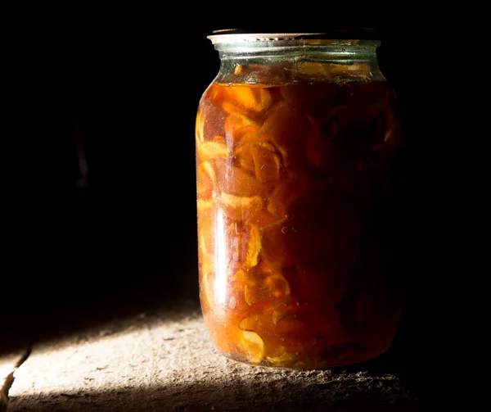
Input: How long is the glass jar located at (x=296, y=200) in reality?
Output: 16.7 centimeters
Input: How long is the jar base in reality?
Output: 8.4 centimeters
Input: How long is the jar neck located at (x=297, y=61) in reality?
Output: 7.9 centimeters
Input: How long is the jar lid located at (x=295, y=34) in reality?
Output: 8.4 centimeters
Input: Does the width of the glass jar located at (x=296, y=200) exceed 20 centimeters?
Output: No
